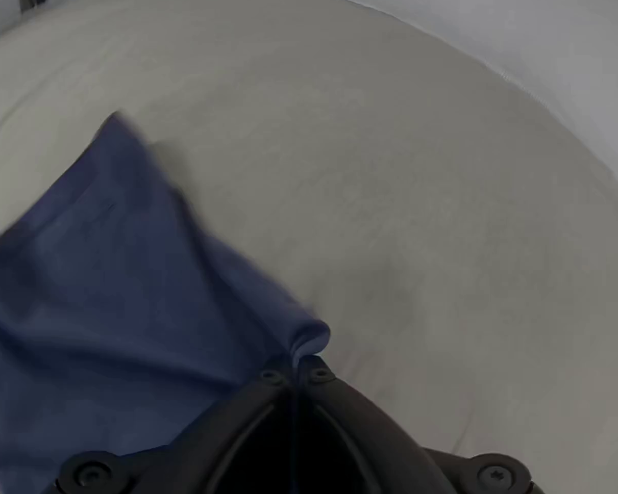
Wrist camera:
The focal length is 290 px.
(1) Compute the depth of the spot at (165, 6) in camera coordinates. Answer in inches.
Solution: 14.7 in.
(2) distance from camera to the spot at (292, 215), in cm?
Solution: Roughly 25.5 cm.
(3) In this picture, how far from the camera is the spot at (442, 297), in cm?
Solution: The depth is 24.6 cm.
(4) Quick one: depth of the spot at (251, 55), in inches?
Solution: 13.0 in.
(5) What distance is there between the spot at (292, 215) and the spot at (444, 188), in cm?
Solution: I'd say 17.2 cm.
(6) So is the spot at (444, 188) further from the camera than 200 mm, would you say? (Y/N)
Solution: Y.
